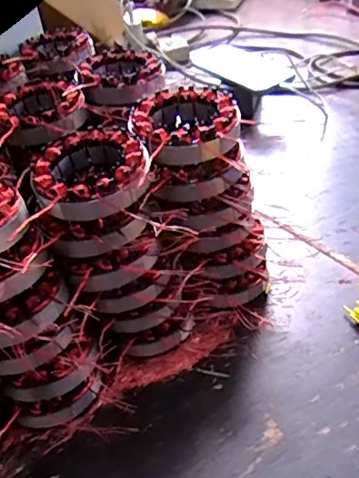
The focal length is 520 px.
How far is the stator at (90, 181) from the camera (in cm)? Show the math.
Edge pixels: (30, 175), (149, 175)
Physical size ~ 9.0 cm
Size in the image = 149 - 30 = 119 px
Distance from the camera = focal length * physical size / size in the image = 520 * 9.0 / 119 = 39.3 cm
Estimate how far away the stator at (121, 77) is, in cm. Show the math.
Edge pixels: (77, 77), (165, 77)
Physical size ~ 8.7 cm
Size in the image = 165 - 77 = 88 px
Distance from the camera = focal length * physical size / size in the image = 520 * 8.7 / 88 = 51.4 cm
